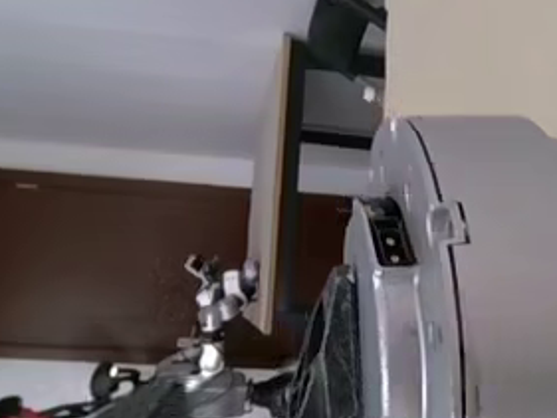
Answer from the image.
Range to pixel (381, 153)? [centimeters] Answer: Approx. 16.0 centimetres
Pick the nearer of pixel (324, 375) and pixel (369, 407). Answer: Pixel (369, 407)
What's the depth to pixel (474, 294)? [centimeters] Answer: Approx. 11.2 centimetres
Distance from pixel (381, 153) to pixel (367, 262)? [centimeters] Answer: Approx. 3.1 centimetres
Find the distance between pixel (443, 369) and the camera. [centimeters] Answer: Approx. 11.3 centimetres
